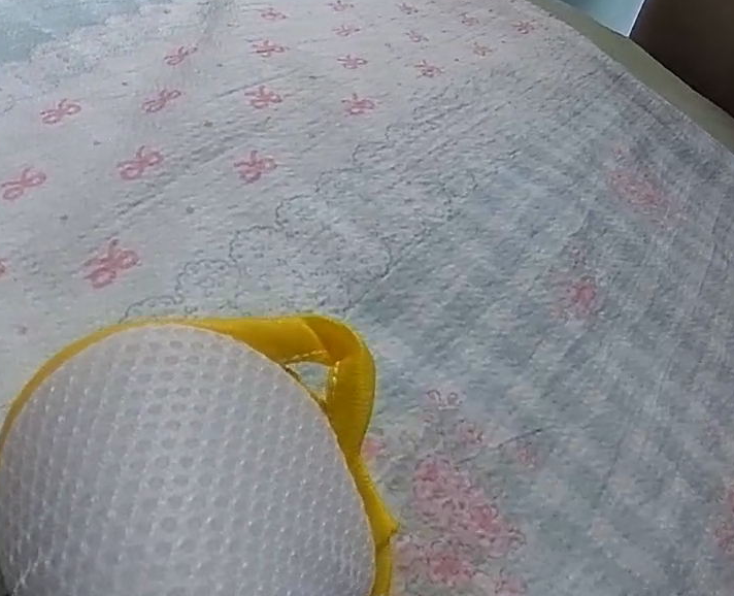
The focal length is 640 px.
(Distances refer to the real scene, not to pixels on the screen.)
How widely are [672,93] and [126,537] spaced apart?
0.448 m

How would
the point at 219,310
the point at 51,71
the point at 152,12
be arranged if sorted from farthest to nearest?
the point at 152,12 > the point at 51,71 > the point at 219,310

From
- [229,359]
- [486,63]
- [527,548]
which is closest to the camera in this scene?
[229,359]

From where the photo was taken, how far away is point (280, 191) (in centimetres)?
19.6

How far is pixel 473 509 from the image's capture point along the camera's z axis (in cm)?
13.8

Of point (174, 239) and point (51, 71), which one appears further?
point (51, 71)

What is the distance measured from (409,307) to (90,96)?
5.48 inches

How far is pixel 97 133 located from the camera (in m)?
0.196

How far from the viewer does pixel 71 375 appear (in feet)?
0.323

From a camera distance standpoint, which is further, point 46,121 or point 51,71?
point 51,71

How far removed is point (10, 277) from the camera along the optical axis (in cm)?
14.8

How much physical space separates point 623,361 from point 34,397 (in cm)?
16.5

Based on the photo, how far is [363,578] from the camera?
0.104m

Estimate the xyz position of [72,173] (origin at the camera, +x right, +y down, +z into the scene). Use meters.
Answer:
(-0.087, -0.042, 0.180)

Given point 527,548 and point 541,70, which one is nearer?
point 527,548

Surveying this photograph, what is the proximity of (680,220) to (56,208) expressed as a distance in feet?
0.826

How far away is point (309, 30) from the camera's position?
28.3cm

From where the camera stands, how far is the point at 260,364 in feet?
0.367

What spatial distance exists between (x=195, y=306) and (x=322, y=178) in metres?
0.070

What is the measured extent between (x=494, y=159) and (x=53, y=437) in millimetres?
197

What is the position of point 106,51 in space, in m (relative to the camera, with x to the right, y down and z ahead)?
(-0.099, -0.109, 0.237)

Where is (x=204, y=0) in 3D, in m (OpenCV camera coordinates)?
(-0.069, -0.153, 0.288)

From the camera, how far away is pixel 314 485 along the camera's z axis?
0.104 m
